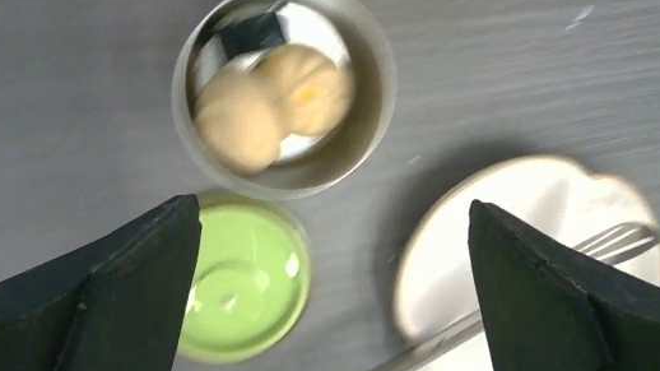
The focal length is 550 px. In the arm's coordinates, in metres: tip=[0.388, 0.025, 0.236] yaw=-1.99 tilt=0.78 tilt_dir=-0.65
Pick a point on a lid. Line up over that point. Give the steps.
Lid: at (252, 277)
Where the gripper would land: (271, 141)
Error right in the picture ≈ -0.008 m
Error up in the picture ≈ -0.095 m
Picture right, in the arm's axes = (cos(yaw), sin(yaw)) = (cos(-1.99), sin(-1.99)) = (-0.407, -0.913)
Picture up, in the arm's axes = (-sin(yaw), cos(yaw)) = (0.913, -0.407)
Move = error right × picture right + error up × picture up = -0.008 × (-0.407, -0.913) + (-0.095) × (0.913, -0.407) = (-0.083, 0.046) m
New position = tip + move = (0.388, 0.025) + (-0.083, 0.046) = (0.305, 0.071) m
Length of the move = √((-0.083)² + 0.046²) = 0.095 m
Lined up already (within 0.02 m)? 0.095 ≥ 0.02, so no
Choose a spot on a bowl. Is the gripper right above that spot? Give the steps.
Bowl: at (294, 179)
Where the gripper would land: (271, 141)
Error right in the picture ≈ 0.015 m
Error up in the picture ≈ -0.024 m
Picture right, in the arm's axes = (cos(yaw), sin(yaw)) = (cos(-1.99), sin(-1.99)) = (-0.407, -0.913)
Picture up, in the arm's axes = (-sin(yaw), cos(yaw)) = (0.913, -0.407)
Move = error right × picture right + error up × picture up = 0.015 × (-0.407, -0.913) + (-0.024) × (0.913, -0.407) = (-0.028, -0.004) m
New position = tip + move = (0.388, 0.025) + (-0.028, -0.004) = (0.360, 0.021) m
Length of the move = √((-0.028)² + (-0.004)²) = 0.028 m
Lined up (within 0.02 m)? 0.028 ≥ 0.02, so no
